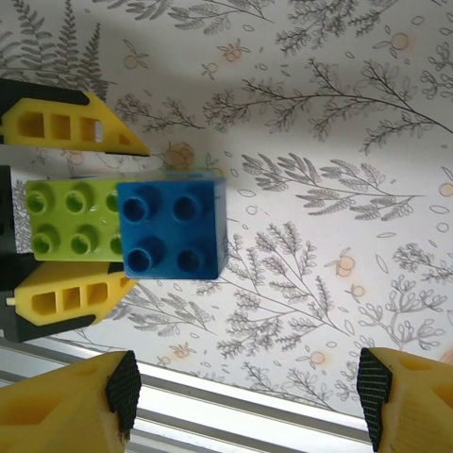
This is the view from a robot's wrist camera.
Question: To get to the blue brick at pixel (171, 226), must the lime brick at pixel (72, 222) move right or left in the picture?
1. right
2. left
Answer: 1

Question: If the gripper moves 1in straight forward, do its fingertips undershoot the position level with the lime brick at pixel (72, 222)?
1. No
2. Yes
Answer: 2

